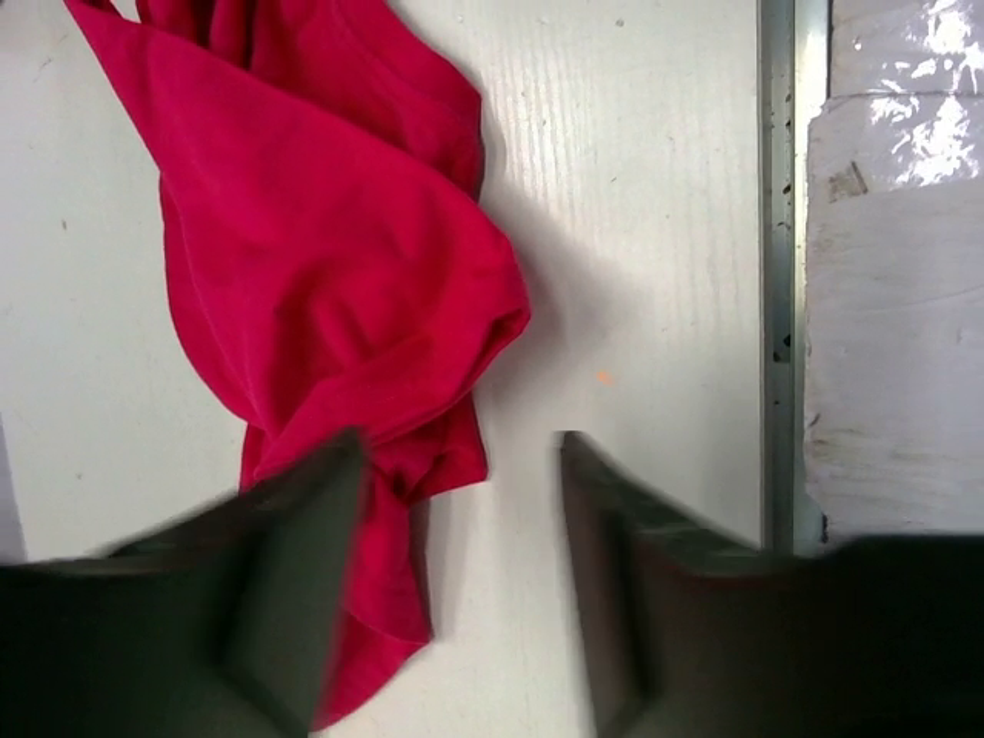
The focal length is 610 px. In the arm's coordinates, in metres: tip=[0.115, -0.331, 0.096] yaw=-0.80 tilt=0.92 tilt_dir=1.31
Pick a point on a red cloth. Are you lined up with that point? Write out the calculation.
Red cloth: pixel (346, 291)
Spot straight below the gripper: (597, 395)
Error right in the image ≈ -0.087 m
Error up in the image ≈ 0.037 m
Image right, in the arm's axes = (cos(yaw), sin(yaw)) = (cos(-0.80), sin(-0.80)) = (0.697, -0.717)
Image up, in the arm's axes = (-sin(yaw), cos(yaw)) = (0.717, 0.697)
Move = error right × image right + error up × image up = -0.087 × (0.697, -0.717) + 0.037 × (0.717, 0.697) = (-0.034, 0.088) m
Goal = tip + move = (0.115, -0.331) + (-0.034, 0.088) = (0.081, -0.243) m
Distance to move = √((-0.034)² + 0.088²) = 0.094 m
Lined up (within 0.02 m)? 0.094 ≥ 0.02, so no
